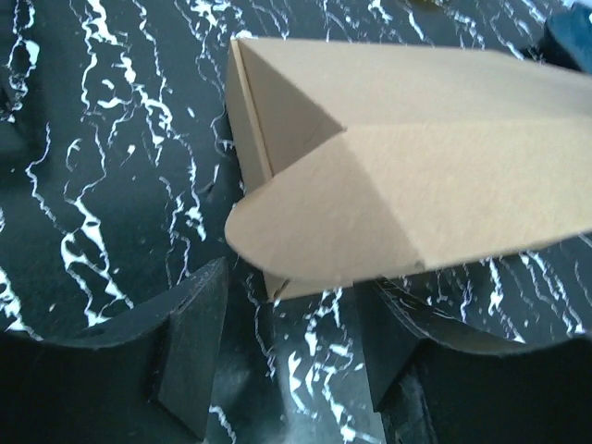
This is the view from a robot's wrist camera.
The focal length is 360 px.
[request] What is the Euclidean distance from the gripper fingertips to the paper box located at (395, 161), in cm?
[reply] Approximately 6.1 cm.
